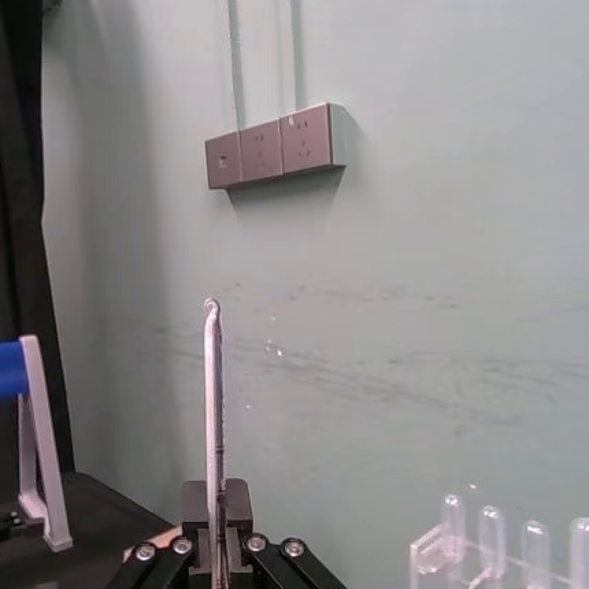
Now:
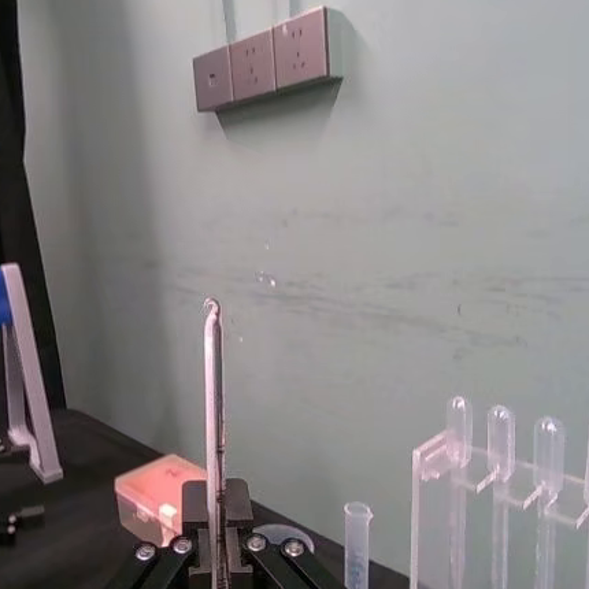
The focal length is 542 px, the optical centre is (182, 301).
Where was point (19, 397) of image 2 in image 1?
[31, 464]
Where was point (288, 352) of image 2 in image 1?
[294, 421]
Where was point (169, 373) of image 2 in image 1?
[176, 436]
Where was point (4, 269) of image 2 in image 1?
[23, 340]
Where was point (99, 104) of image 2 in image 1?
[115, 176]
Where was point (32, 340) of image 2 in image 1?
[47, 409]
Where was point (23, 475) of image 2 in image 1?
[33, 543]
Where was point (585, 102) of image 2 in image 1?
[569, 201]
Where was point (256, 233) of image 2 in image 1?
[264, 305]
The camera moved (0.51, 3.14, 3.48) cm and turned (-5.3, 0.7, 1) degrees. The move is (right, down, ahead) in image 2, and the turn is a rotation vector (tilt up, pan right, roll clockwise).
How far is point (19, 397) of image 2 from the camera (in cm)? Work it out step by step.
Match in image 1: (31, 464)
Lens distortion: small
With the camera's turn undone = (31, 464) rotated by (5.3, -0.7, -1) degrees = (30, 414)
Disparity in y = 414 - 397 = 17 px
Pixels from centre = 414 - 301 = 113 px
Depth = (focal length × move down - pixels from centre × move ahead) / disparity = (542 × 3.14 - 113 × 3.48) / 17 = (1701.88 - 393.24) / 17 = 1308.64 / 17 = 77.0 cm
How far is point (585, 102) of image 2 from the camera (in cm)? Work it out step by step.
Match in image 1: (569, 201)
Lens distortion: too large to triangulate
Estimated depth ≈ 52.7 cm
